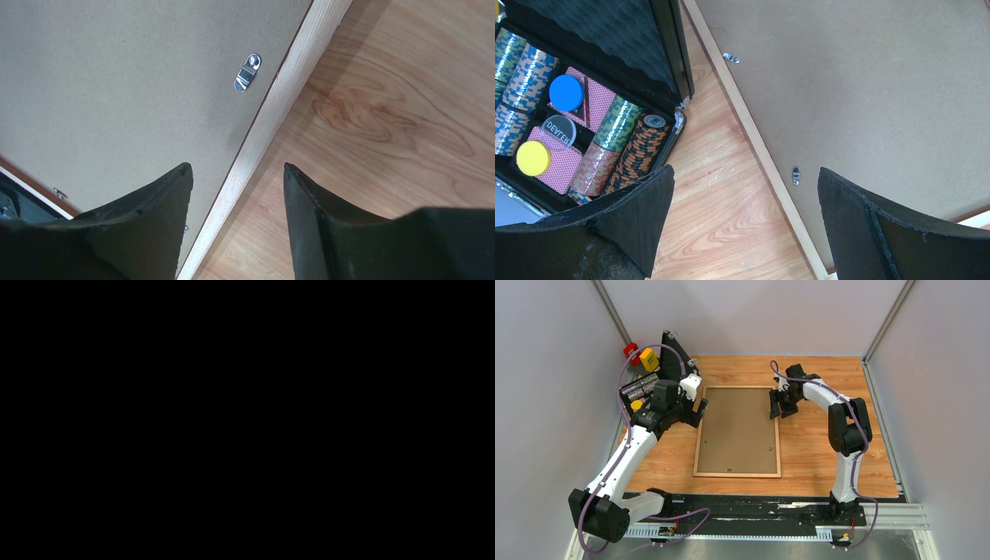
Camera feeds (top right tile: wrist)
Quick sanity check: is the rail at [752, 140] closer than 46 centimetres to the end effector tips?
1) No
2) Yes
2) Yes
